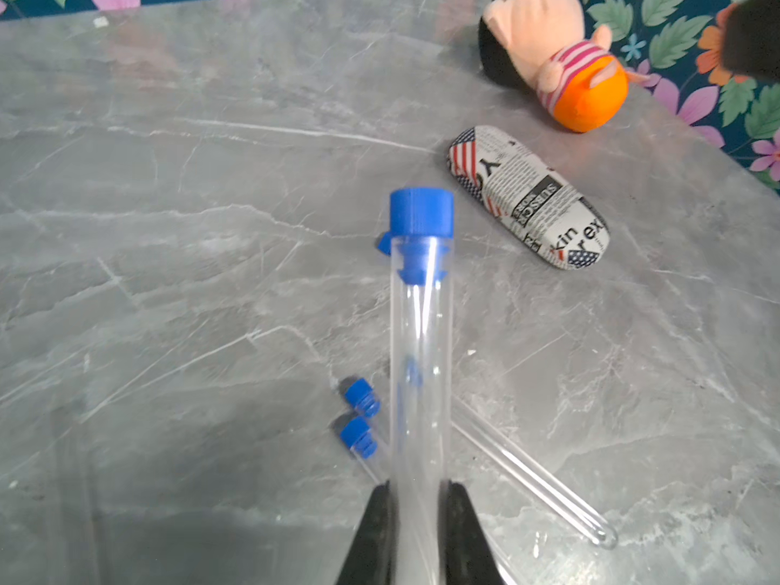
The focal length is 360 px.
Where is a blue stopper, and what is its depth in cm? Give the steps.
Pixel: (354, 434)
Edges: (348, 423), (372, 455)
Apparent span = sqrt((372 - 348)**2 + (455 - 423)**2) = 40 px
Real span ~ 2.2 cm
Depth = focal length * real span / apparent span = 360 * 2.2 / 40 = 19.8 cm
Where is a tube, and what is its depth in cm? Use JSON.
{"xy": [419, 206], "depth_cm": 8.0}
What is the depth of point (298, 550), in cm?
18.8
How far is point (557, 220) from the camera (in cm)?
28.9
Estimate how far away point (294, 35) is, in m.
0.405
